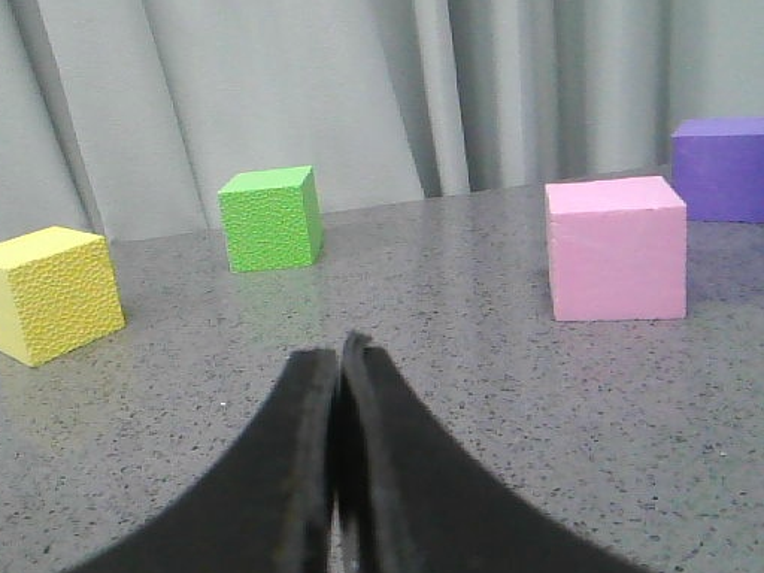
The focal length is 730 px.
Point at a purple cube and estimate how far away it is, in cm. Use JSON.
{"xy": [725, 155], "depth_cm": 48.3}
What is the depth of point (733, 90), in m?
0.659
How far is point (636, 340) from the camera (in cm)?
35.3
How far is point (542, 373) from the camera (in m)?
0.335
